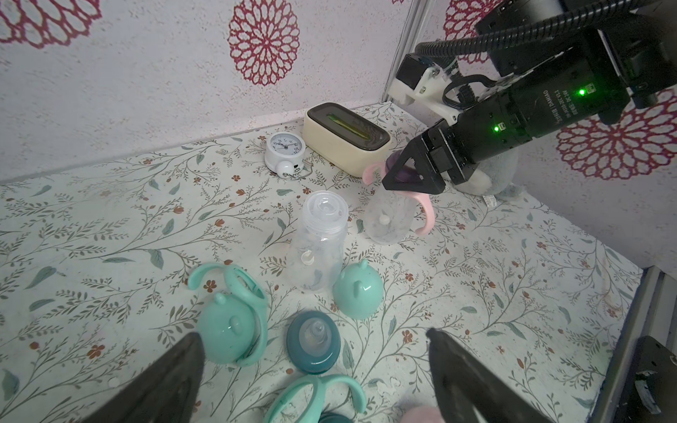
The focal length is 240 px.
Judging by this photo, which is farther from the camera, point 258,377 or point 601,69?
point 258,377

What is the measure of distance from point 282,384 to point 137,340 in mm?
175

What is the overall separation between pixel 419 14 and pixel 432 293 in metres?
0.718

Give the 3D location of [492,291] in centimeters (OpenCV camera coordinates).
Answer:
(27.8, 12.7, 38.5)

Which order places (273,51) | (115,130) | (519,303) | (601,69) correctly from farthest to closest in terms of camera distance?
1. (273,51)
2. (115,130)
3. (519,303)
4. (601,69)

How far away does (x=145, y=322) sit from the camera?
11.27 inches

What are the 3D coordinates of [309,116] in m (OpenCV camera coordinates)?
(-0.028, -0.191, 0.520)

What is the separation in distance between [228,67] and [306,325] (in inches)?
19.67

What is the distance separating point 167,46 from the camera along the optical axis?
0.423 metres

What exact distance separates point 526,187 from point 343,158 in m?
0.509

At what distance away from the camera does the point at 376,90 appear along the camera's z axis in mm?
788

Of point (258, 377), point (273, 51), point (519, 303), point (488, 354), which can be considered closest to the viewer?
point (258, 377)

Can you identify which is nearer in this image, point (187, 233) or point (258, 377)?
point (258, 377)

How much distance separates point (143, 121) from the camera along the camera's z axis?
471mm

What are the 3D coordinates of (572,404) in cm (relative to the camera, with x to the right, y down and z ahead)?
(31.7, 23.1, 29.7)

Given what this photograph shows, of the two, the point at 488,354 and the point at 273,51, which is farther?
the point at 273,51

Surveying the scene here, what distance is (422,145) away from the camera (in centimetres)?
27.4

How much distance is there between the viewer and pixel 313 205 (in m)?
0.264

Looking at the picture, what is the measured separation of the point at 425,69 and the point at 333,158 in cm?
27.7

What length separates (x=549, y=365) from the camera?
32.4 cm

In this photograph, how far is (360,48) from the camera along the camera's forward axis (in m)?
0.655

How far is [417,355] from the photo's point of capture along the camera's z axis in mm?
307

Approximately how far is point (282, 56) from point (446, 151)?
1.526ft
